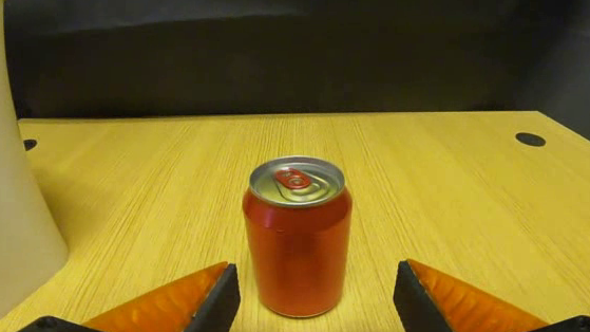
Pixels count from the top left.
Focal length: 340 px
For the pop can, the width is 5.5 cm.
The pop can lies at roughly 16.1 cm from the camera.
